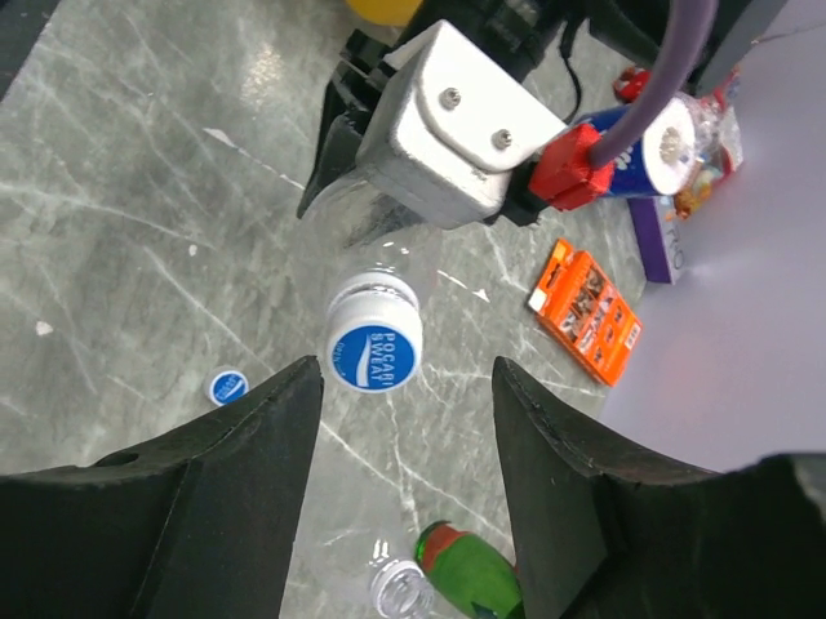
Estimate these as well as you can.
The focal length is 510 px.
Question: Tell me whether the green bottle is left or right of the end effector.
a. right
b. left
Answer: a

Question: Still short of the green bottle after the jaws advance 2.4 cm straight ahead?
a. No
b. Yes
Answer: b

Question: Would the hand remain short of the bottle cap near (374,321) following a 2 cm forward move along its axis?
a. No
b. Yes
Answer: a

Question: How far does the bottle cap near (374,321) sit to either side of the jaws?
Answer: left 0.9 cm

